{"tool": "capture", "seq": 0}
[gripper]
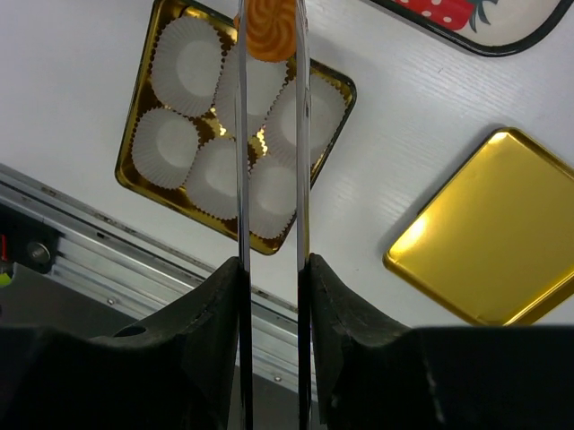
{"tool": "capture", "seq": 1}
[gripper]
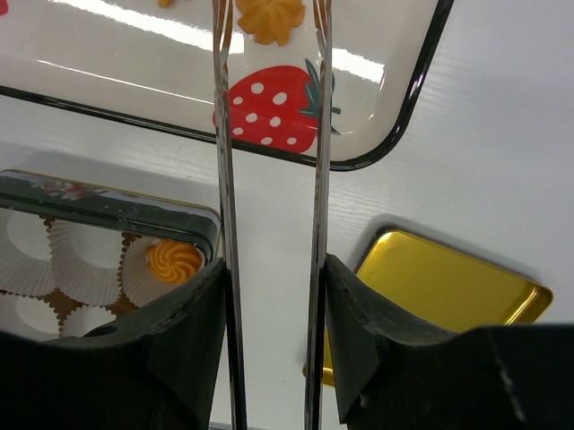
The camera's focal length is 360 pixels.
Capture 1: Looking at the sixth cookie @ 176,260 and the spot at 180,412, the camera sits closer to the spot at 180,412.
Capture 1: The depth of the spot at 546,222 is 29.0 cm.
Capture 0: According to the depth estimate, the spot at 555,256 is 34.5 cm from the camera.
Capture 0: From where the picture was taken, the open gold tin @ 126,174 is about 33.5 cm away.
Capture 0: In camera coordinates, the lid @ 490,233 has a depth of 34.7 cm.
